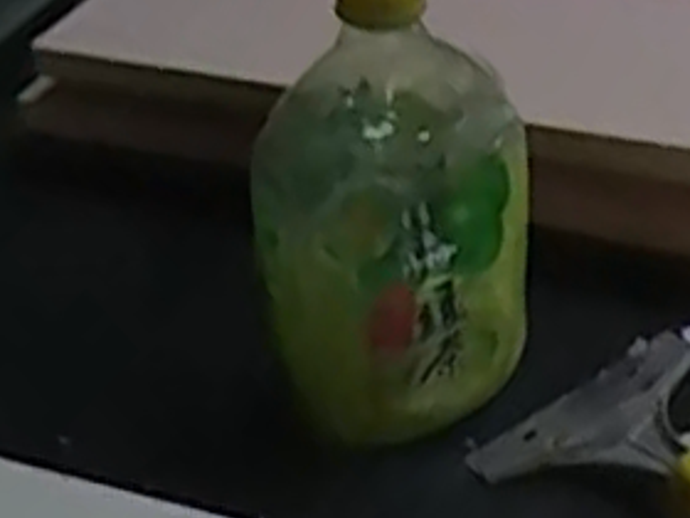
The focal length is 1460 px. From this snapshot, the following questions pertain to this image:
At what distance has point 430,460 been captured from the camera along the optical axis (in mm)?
570

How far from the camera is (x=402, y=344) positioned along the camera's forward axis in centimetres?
54.4

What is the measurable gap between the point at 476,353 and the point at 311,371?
0.06 metres

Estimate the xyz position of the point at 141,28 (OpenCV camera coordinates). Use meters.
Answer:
(-0.110, -0.126, 0.804)

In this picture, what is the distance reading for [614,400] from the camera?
56.2 cm

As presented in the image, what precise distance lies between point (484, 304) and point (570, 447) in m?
0.06

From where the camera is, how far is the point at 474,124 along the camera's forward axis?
525 millimetres

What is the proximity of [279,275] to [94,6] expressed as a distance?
0.29 meters

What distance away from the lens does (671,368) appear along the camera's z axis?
56.7cm

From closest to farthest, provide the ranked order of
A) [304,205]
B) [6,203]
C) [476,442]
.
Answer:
[304,205] → [476,442] → [6,203]

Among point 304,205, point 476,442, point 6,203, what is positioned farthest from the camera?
point 6,203

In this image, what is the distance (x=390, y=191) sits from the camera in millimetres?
510

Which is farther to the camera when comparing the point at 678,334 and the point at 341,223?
the point at 678,334

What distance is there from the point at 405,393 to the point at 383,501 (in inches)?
1.70

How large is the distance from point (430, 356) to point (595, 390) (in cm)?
7.0

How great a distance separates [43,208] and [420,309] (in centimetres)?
25.3

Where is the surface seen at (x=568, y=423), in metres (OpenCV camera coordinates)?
(0.086, 0.063, 0.562)

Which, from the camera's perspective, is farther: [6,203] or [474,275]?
[6,203]

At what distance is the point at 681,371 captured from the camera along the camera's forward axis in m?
0.57

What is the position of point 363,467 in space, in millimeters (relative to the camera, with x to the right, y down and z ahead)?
(7, 80, 568)

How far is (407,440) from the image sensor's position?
0.57 meters

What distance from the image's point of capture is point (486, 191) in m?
0.54
